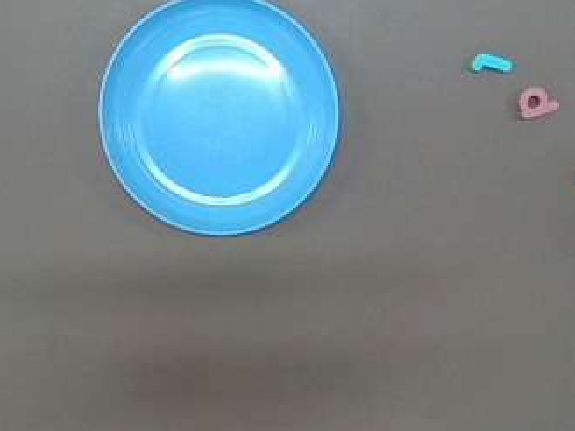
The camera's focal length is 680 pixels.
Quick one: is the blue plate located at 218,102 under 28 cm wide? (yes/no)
yes

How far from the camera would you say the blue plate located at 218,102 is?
57.8 cm

